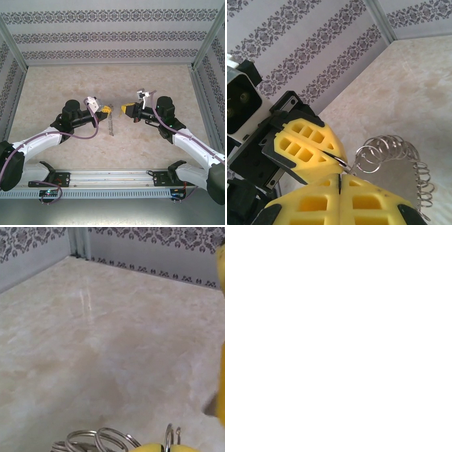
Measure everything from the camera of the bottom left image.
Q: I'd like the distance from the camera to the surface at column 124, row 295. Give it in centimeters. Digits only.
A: 62.3
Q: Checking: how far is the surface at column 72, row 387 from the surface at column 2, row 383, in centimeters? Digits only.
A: 9.5
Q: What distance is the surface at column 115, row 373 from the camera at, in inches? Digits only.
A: 17.3
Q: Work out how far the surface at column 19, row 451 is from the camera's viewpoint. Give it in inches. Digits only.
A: 13.9
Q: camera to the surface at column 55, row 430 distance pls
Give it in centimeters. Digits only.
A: 37.1
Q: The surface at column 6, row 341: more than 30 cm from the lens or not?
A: Yes
